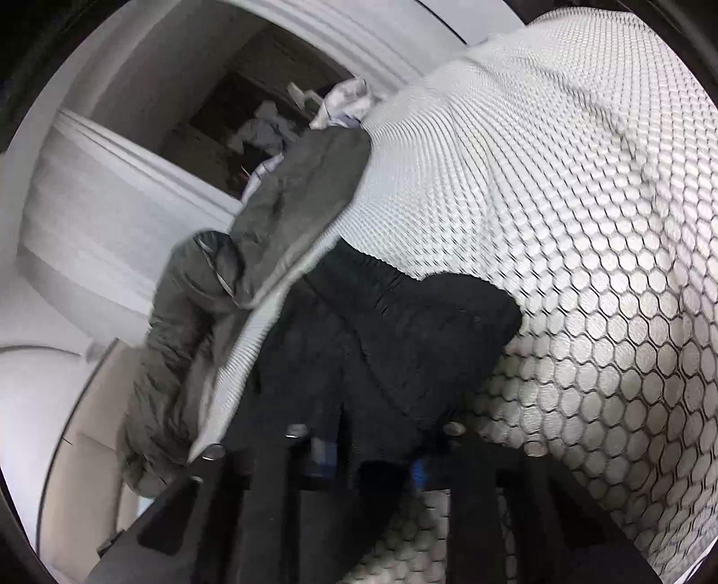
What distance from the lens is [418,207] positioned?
0.244 meters

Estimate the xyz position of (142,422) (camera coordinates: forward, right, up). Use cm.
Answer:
(60.3, -70.9, -36.8)

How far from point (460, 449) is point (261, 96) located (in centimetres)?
465.6

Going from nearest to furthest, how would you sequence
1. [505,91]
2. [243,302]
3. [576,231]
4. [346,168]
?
[576,231] < [505,91] < [346,168] < [243,302]

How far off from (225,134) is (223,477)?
4.496 metres

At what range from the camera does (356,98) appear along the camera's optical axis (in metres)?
1.020

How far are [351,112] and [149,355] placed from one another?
1183 millimetres

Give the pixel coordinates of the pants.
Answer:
[404,333]

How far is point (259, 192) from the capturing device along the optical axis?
2.788 ft

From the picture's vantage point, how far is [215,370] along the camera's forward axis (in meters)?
0.716

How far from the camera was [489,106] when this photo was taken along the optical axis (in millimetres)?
217

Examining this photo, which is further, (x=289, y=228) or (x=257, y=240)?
(x=257, y=240)

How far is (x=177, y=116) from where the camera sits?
101.69 inches

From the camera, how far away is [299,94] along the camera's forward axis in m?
2.061

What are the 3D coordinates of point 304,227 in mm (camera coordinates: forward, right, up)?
(478, -112, 142)

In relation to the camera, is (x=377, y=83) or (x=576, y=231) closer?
(x=576, y=231)

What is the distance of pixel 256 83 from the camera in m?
2.897

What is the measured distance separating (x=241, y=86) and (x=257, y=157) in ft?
4.452
